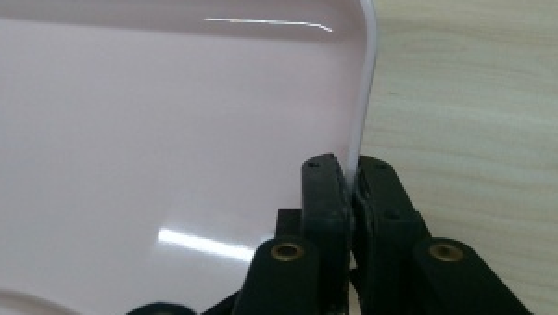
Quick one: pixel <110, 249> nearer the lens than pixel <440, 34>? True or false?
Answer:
true
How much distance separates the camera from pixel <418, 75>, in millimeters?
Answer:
233 mm
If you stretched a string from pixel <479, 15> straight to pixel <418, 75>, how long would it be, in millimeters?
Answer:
50 mm
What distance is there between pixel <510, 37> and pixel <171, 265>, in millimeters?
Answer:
217 mm
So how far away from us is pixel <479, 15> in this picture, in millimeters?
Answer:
230 mm
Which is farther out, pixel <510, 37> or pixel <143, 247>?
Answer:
pixel <510, 37>
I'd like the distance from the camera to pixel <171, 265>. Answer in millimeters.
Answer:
172 mm
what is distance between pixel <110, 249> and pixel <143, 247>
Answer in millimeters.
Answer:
16 mm
